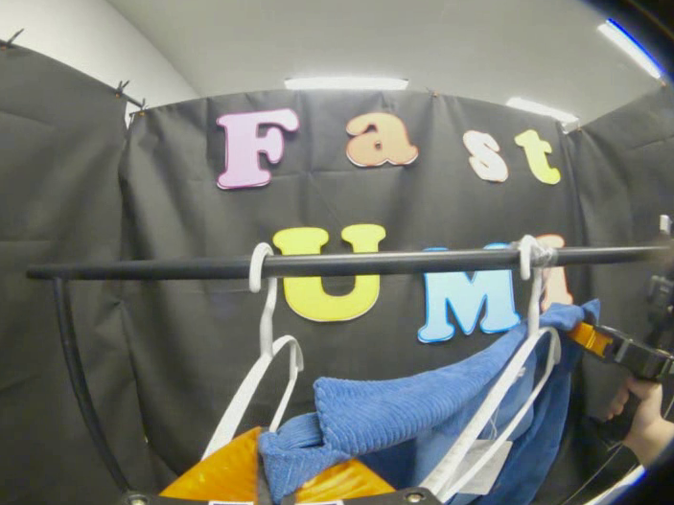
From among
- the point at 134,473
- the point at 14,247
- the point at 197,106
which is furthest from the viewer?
the point at 197,106

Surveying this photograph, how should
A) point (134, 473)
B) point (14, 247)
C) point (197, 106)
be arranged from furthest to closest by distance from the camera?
point (197, 106)
point (134, 473)
point (14, 247)

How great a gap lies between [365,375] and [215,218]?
71.0 cm

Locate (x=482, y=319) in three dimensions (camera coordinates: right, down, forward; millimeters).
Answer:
(484, 233, 896)

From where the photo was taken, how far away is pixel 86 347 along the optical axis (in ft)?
1.970

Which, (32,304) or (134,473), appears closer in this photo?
(32,304)

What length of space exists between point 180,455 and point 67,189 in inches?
43.00

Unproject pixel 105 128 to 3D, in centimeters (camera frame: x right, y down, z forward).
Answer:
(-81.3, -54.9, 80.3)

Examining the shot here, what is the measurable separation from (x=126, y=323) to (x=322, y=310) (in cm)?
62.7

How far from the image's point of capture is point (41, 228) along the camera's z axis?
52.6 centimetres

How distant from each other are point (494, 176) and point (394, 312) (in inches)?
27.01

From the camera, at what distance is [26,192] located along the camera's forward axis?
47.9cm

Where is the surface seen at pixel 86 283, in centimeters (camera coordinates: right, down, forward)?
(-70.7, 9.3, 65.7)

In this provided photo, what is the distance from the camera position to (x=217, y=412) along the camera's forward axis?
77.2 centimetres

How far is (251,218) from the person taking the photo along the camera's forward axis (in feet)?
2.997

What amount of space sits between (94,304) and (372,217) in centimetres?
90.1

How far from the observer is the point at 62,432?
1.367ft

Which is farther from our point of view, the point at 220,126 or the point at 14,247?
the point at 220,126

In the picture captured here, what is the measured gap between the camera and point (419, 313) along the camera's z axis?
34.16 inches

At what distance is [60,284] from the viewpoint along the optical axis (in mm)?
218

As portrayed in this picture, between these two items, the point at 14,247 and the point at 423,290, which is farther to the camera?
the point at 423,290

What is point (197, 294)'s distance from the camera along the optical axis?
81.5cm

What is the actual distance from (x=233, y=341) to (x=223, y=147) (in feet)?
2.345
